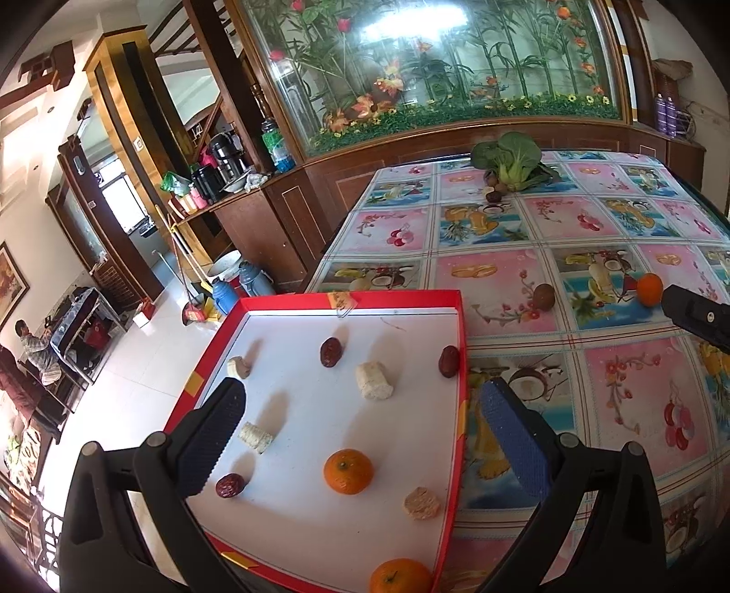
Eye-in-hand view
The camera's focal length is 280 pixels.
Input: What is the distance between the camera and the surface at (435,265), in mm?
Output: 329
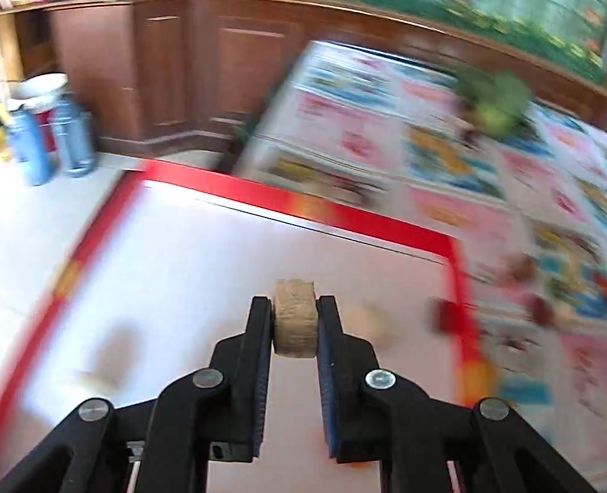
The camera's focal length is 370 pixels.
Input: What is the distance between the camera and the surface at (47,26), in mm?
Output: 1331
